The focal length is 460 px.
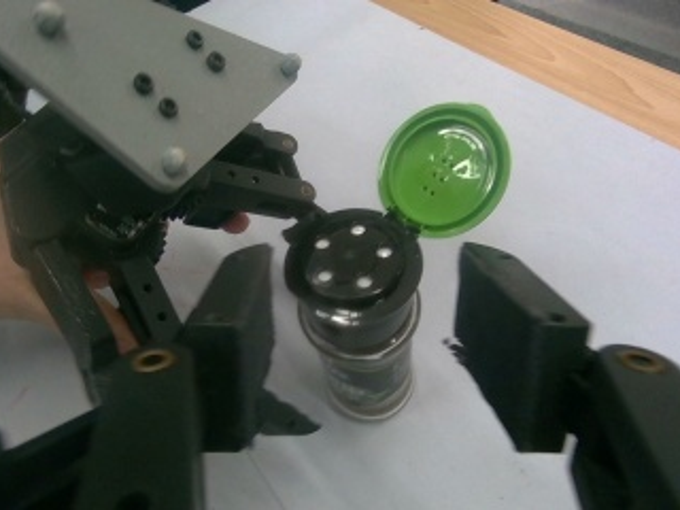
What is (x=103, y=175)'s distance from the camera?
0.418ft

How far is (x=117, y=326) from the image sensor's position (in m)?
0.143

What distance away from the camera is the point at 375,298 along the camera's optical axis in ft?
0.424

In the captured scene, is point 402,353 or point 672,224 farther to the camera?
point 672,224

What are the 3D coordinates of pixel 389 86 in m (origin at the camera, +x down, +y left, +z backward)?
(-0.126, -0.037, -0.346)

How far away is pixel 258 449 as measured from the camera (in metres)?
0.208

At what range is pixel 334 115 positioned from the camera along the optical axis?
1.093ft

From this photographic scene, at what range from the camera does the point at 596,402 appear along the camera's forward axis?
0.218ft

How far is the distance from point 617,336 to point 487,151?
140mm

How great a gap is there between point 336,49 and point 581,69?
0.192 metres

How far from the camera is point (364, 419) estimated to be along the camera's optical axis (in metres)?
0.209

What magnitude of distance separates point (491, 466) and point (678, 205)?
0.181 m

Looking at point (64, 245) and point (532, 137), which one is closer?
point (64, 245)

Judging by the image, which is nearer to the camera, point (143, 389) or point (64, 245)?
point (143, 389)

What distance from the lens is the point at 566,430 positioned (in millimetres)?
76

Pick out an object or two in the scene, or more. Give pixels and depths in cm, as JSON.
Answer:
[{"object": "green lid", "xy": [445, 166], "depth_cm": 14.3}, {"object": "jar", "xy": [362, 341], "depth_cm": 14.1}]

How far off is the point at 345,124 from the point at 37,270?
0.239 metres

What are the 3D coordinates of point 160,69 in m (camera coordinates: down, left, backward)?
(-0.042, 0.041, -0.104)
